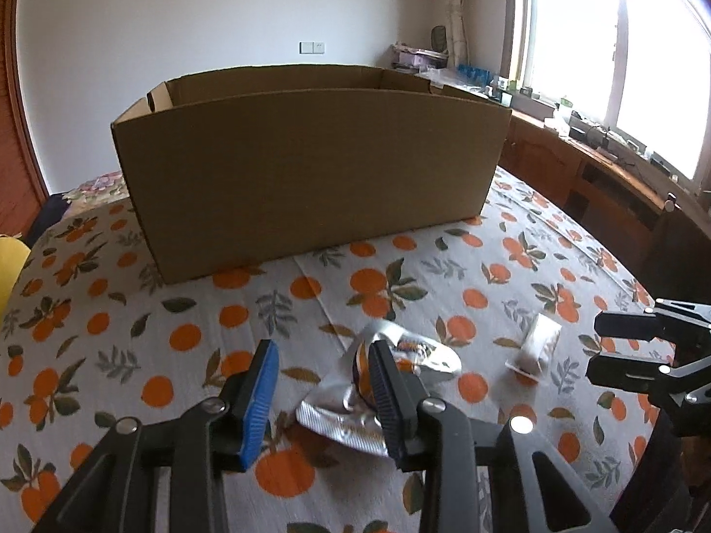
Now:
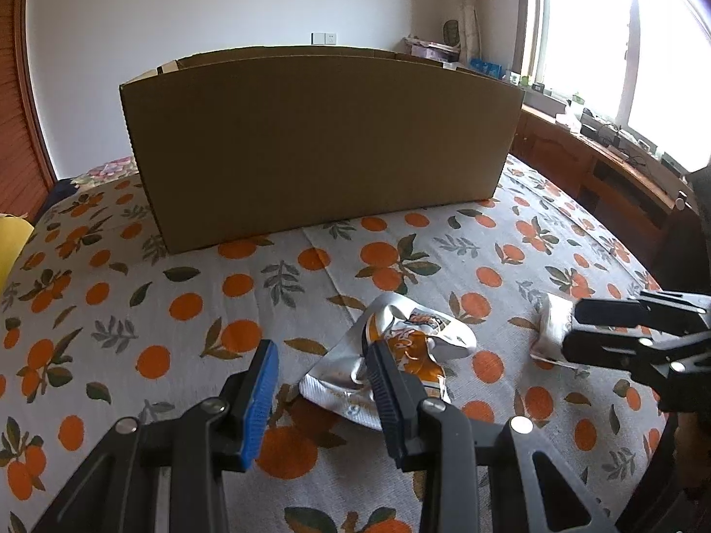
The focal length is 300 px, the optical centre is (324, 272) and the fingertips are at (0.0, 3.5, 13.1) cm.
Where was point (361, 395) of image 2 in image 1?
[353, 420]
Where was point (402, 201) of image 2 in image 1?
[390, 225]
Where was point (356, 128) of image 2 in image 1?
[344, 160]
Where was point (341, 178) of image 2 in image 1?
[330, 208]
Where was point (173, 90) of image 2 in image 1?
[165, 129]
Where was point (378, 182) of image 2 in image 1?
[366, 209]
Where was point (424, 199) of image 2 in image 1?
[411, 222]
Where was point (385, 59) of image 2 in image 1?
[372, 89]
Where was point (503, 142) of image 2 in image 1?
[490, 162]
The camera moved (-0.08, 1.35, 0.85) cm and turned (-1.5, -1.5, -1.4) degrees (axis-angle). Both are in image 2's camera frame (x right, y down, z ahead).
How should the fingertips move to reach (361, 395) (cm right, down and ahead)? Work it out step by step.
Match in image 1: (353, 420)
Lens distortion: too large to triangulate
Depth by eye ~ 12.1 cm
Right of the camera ~ 1.6 cm
Down from the camera ~ 5.3 cm
From the fingertips = (right, down, depth) - fingertips = (1.6, 5.3, 12.1) - (0.0, 3.5, 13.1) = (1.6, 1.8, -1.0) cm
Is that point where the fingertips would close? maybe
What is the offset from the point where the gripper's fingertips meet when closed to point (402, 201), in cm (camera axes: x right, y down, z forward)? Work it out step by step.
Match in image 1: (390, 225)
Lens distortion: too large to triangulate
Depth by eye ~ 23.1 cm
Right of the camera ~ 6.3 cm
Down from the camera ~ -5.7 cm
From the fingertips = (right, down, depth) - fingertips = (6.3, -5.7, 23.1) - (0.0, 3.5, 13.1) = (6.3, -9.2, 10.0) cm
Is that point where the fingertips would close? no
